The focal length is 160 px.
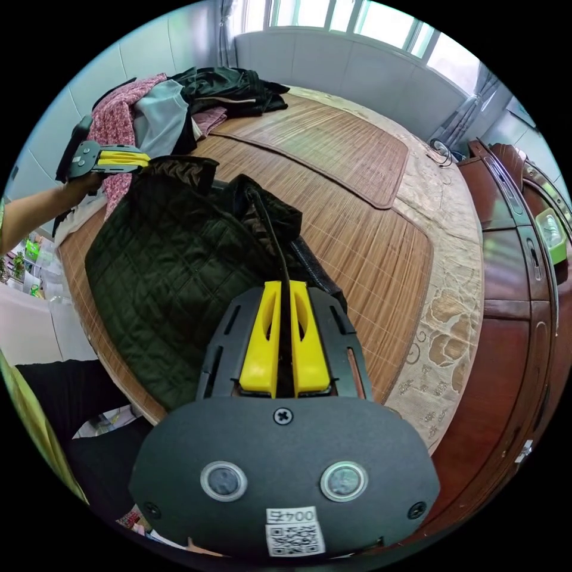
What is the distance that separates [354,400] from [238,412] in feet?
0.13

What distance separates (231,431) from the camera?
0.126 ft

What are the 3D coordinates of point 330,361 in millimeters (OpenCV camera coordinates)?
(19, 31, 66)

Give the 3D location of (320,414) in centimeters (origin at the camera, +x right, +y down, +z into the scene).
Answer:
(1.1, 4.0, 4.3)

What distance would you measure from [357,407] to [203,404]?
0.05m

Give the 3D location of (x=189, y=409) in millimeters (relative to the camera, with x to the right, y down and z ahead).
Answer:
(-34, 42, 42)

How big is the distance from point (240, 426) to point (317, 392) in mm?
33

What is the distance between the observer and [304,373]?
0.06 meters

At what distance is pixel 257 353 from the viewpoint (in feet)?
0.23

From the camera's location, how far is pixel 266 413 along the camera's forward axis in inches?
1.73

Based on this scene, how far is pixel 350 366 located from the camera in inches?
2.51

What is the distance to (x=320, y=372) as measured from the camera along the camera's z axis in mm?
62

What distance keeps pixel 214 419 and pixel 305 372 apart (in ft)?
0.13

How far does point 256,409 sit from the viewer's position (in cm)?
4.5

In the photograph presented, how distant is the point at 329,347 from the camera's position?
7.2 centimetres

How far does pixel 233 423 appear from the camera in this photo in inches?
1.59
